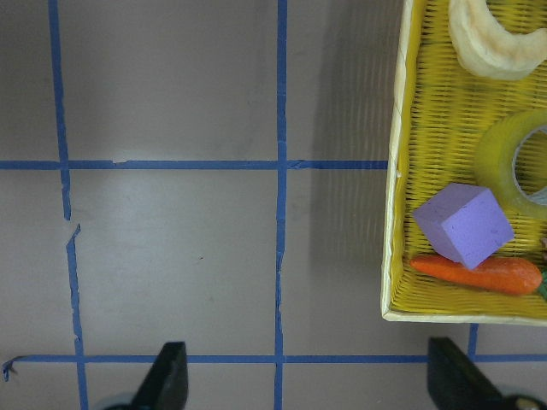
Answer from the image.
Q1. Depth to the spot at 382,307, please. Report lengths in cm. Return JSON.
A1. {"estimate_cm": 39.4}

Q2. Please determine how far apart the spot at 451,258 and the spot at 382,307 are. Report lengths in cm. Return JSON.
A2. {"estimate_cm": 9.2}

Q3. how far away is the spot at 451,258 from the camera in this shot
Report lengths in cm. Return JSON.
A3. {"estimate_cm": 41.3}

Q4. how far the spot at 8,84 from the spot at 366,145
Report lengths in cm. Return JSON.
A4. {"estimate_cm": 39.7}

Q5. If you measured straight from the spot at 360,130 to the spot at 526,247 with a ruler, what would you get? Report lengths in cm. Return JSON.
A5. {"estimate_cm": 23.7}

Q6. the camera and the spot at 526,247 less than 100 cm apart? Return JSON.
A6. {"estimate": true}

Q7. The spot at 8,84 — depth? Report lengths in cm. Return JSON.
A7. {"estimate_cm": 42.8}

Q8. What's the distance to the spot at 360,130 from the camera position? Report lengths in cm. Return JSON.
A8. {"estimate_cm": 43.9}

